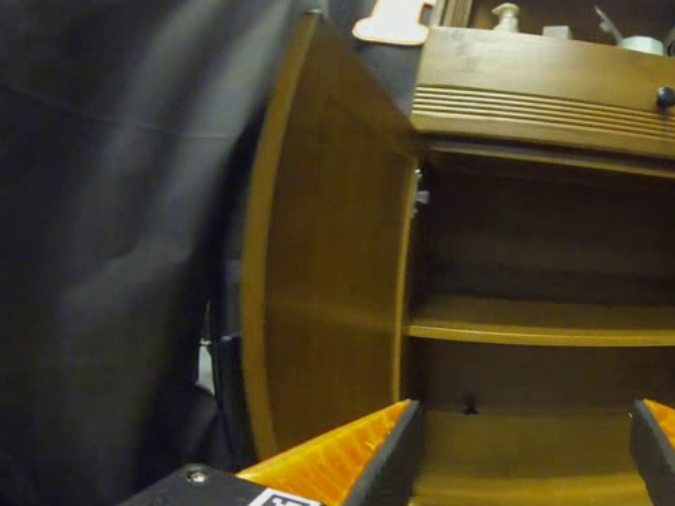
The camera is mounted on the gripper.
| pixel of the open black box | Not visible. |
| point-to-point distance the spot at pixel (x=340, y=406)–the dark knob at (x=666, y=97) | 46.0 cm. |
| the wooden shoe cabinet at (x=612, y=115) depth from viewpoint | 35.8 cm. |
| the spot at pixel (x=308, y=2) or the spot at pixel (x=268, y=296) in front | The spot at pixel (x=268, y=296). |
